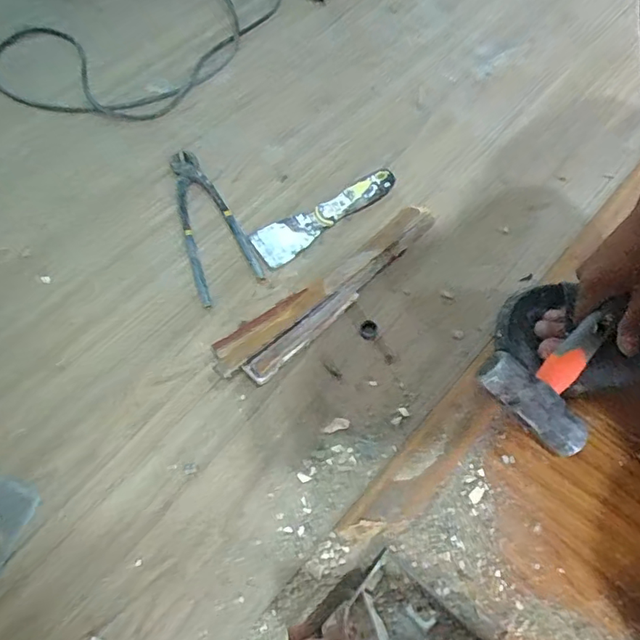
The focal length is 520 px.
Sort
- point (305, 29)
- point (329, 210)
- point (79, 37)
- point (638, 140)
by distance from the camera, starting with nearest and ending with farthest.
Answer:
point (329, 210), point (638, 140), point (305, 29), point (79, 37)

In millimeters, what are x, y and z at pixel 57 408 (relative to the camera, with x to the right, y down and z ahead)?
(-266, 90, 531)

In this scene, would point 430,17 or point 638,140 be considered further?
point 430,17

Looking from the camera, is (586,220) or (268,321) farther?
(586,220)

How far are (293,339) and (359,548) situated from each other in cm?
20.9

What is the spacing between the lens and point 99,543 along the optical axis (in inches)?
18.48

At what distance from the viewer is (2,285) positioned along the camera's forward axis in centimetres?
60.8

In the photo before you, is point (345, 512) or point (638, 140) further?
point (638, 140)

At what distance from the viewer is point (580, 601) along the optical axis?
43.3cm

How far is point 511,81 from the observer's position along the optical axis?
0.75 m

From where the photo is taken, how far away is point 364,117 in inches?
28.47

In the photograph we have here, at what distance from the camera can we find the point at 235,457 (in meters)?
0.50

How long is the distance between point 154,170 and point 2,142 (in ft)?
0.66

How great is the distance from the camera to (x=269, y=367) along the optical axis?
21.17 inches

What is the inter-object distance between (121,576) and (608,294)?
1.632 ft

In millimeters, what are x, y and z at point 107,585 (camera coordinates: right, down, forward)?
(-183, 229, 452)

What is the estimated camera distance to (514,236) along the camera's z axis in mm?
624

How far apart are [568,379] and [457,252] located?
200 millimetres

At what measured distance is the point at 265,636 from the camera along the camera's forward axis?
1.426ft

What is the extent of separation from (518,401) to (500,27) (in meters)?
0.65

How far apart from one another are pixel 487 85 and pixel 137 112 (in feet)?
1.63

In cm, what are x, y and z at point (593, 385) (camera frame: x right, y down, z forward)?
(26.0, 6.2, 49.7)

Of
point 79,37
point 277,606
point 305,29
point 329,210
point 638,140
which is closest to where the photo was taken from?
point 277,606
